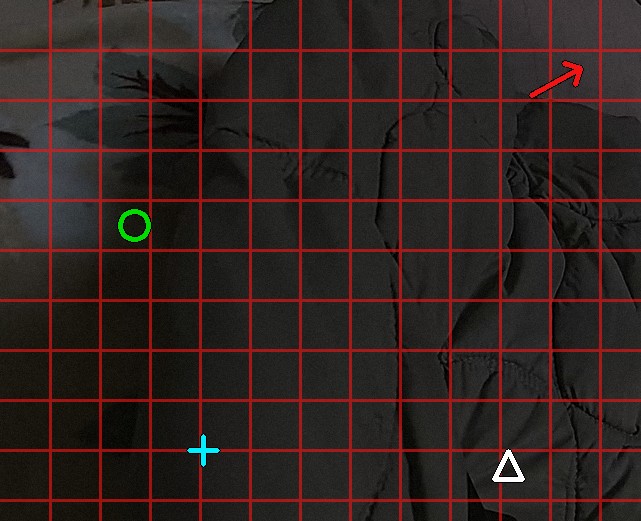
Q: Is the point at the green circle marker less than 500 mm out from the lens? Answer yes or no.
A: yes
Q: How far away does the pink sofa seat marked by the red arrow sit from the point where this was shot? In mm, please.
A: ~459 mm
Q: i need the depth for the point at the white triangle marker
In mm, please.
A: ~112 mm
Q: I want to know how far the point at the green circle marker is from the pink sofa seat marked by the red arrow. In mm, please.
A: ~474 mm
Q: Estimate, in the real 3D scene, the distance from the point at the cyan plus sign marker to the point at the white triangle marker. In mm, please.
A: ~81 mm
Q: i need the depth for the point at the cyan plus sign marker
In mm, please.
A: ~70 mm
